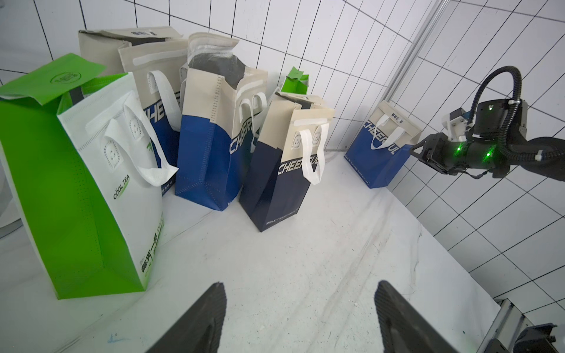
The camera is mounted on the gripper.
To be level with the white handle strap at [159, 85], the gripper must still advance 11.8 in.
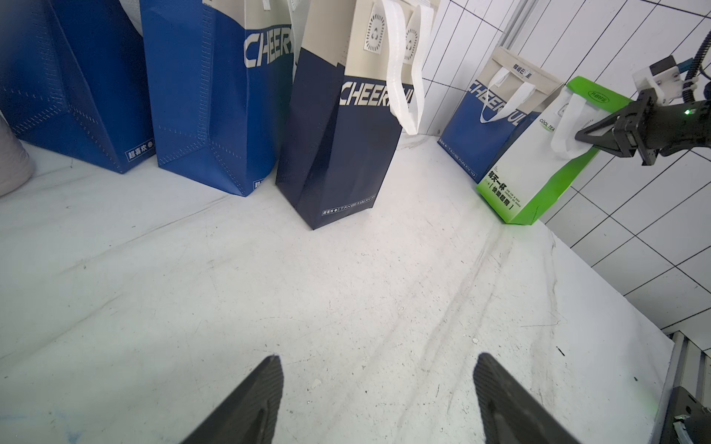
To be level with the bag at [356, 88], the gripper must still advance 8.3 in.
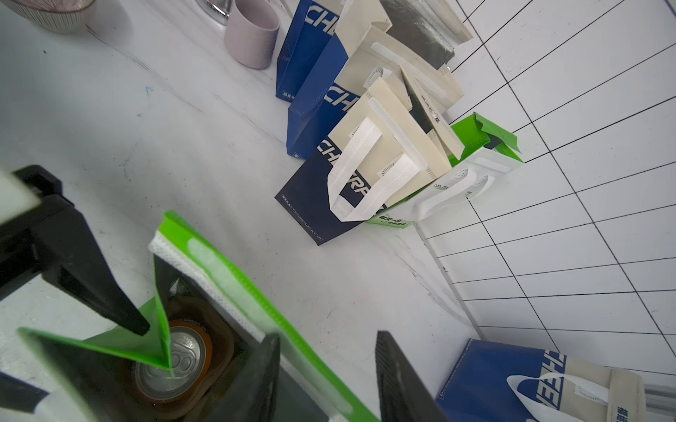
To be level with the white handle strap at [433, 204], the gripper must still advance 12.4 in.
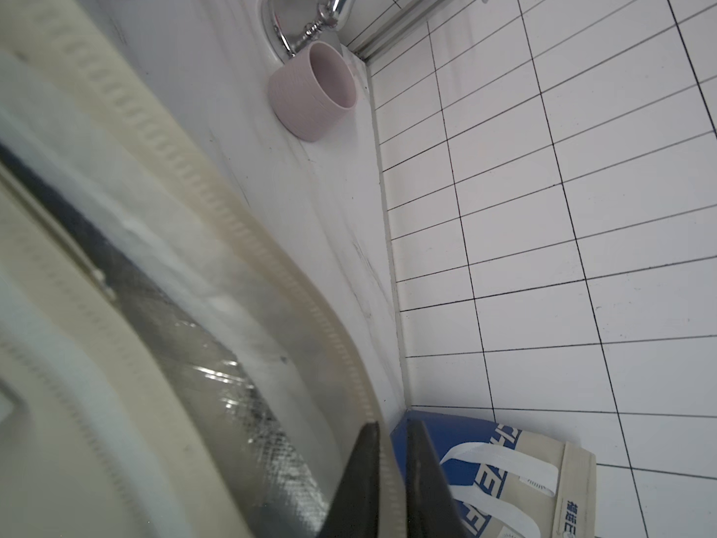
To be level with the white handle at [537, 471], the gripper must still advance 6.6 in.
